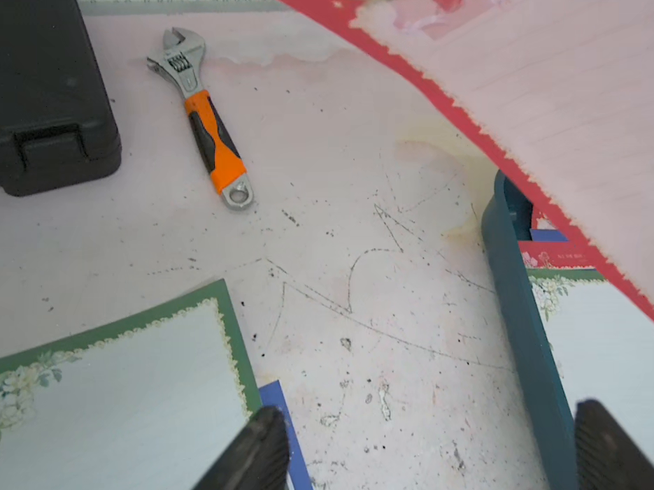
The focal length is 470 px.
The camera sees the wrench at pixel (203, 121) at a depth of 0.430 m.
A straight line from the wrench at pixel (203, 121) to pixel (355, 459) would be 0.280 m long.
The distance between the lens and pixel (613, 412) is 0.372 m.
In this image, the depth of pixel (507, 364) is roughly 0.388 m.
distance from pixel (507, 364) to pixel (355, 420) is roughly 0.133 m
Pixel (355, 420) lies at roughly 0.354 m from the camera.
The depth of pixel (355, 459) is 0.343 m.
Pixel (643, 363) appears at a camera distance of 0.394 m.
